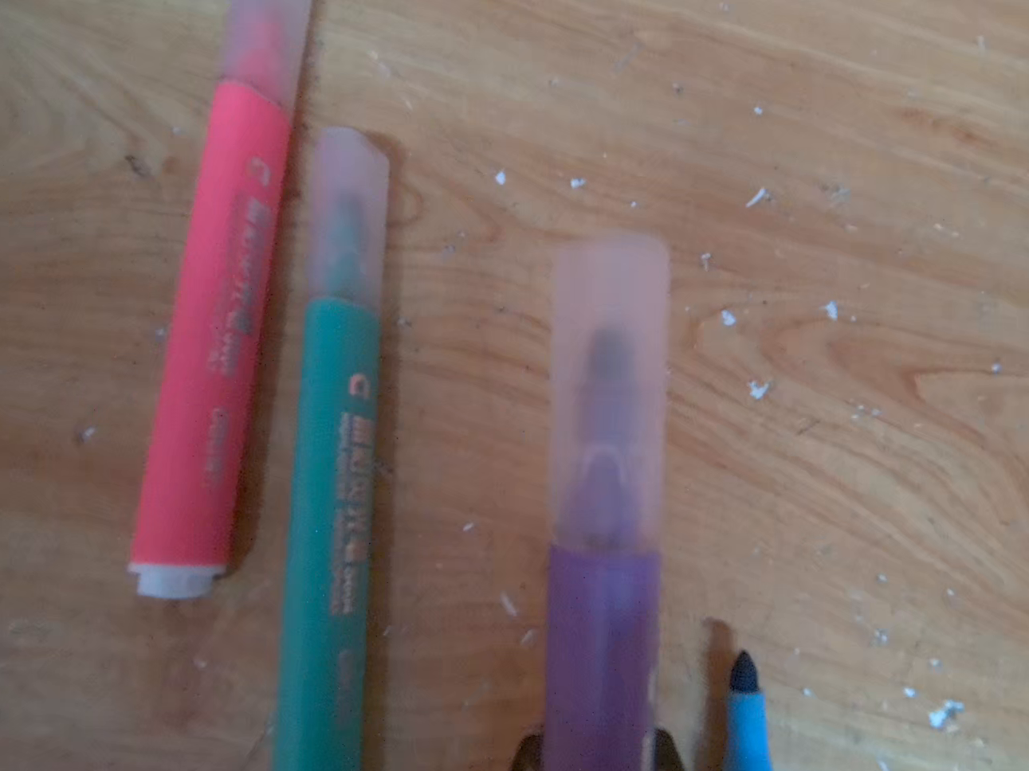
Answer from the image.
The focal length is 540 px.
Which side of centre would the translucent pen cap at (349, 198) appear on in a copy of this photo wrongly mirrored left-to-right once, left or right? Return JSON. -> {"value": "right"}
Suppose someone at the camera is told the purple pen at (620, 732) is leftward of the translucent pen cap at (349, 198). Were they told the truth? Return JSON. -> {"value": "no"}
